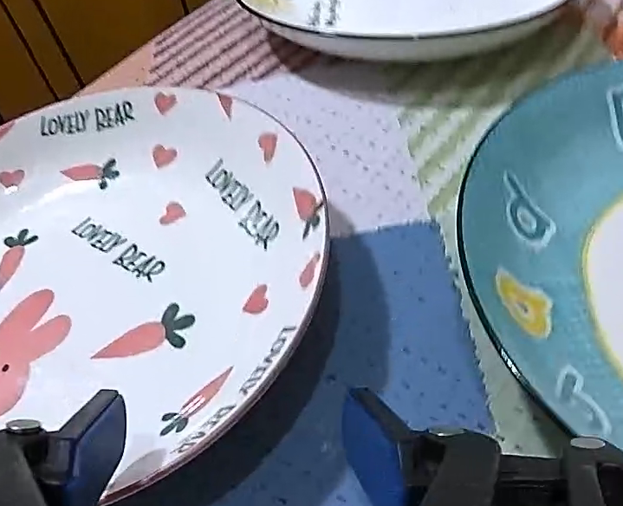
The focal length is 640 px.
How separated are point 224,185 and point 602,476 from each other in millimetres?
194

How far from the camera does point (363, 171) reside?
269 millimetres

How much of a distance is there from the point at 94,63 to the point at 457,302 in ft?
1.596

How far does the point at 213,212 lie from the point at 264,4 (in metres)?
0.163

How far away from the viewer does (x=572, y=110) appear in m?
0.237

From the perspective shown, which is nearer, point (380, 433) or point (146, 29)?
point (380, 433)

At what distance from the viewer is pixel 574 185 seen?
0.231m

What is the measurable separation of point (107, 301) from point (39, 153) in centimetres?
9.6

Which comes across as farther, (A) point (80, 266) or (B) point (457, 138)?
(B) point (457, 138)

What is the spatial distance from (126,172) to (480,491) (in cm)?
23.1

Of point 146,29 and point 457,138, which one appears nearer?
point 457,138

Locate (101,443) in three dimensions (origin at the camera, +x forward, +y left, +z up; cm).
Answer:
(11.6, 3.9, -3.7)

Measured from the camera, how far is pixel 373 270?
0.761 feet

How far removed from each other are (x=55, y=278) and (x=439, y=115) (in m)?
0.181

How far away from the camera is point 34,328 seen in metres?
0.225

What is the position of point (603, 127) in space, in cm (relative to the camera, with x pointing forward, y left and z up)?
(24.0, -11.9, 5.0)

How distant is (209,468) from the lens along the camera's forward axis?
0.186 metres

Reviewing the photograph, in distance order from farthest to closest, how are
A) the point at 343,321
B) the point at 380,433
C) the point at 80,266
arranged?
the point at 80,266
the point at 343,321
the point at 380,433

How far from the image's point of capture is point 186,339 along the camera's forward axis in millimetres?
213

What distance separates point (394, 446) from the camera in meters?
0.107

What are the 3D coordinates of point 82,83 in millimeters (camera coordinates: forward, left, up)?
(579, 215, 164)

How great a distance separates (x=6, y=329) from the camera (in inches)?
8.89

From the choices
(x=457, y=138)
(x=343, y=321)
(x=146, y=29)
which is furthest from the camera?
(x=146, y=29)
